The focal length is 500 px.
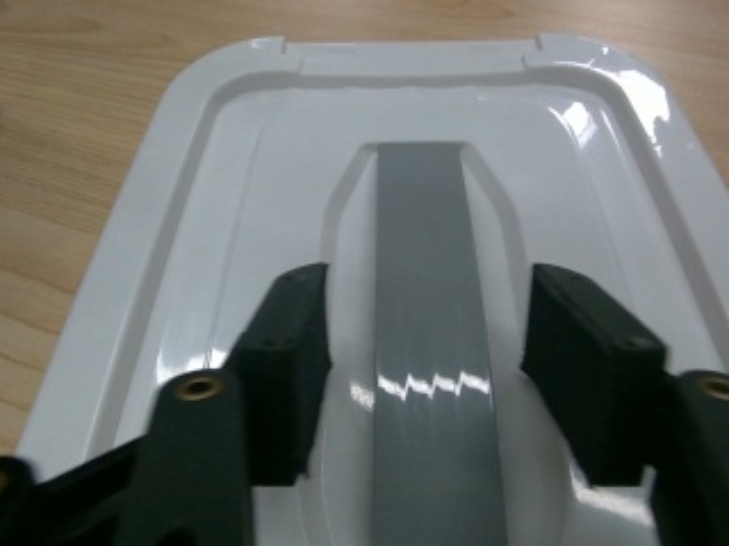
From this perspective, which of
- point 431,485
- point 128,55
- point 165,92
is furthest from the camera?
point 128,55

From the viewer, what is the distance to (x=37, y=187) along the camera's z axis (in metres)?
0.163

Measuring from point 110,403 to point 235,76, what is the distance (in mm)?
116

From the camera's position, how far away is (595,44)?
17.8cm

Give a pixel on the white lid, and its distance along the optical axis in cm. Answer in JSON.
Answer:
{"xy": [190, 194], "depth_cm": 15.1}

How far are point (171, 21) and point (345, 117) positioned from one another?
10.5 cm

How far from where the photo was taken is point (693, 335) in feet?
0.393

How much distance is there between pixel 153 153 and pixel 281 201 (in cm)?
4.4

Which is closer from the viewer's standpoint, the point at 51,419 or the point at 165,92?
the point at 51,419

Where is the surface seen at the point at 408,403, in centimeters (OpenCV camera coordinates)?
(0.9, 2.5, 9.4)

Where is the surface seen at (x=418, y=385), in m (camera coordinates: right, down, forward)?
(0.010, 0.022, 0.095)

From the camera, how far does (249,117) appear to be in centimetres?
16.9

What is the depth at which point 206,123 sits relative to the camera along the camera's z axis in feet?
0.539

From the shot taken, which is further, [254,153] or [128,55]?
[128,55]

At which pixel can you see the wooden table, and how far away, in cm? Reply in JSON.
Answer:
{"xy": [10, 237], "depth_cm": 15.2}

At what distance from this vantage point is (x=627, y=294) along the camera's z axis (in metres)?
0.126

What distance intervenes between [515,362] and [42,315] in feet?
0.405

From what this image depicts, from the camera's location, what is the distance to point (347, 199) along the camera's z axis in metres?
0.140

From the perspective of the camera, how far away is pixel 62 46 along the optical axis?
0.681 feet
